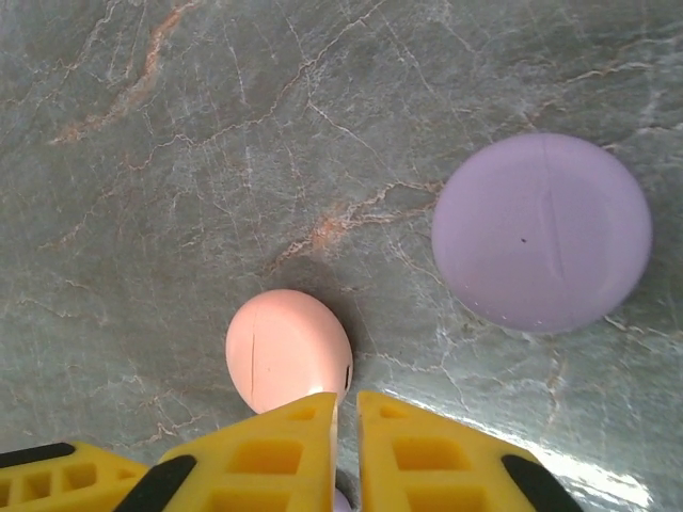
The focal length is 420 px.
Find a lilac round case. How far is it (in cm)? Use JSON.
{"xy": [541, 229], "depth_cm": 9.5}
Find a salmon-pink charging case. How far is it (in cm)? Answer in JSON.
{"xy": [288, 349], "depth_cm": 13.8}
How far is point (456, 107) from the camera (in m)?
0.120
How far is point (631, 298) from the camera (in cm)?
10.5
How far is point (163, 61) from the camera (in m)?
0.176
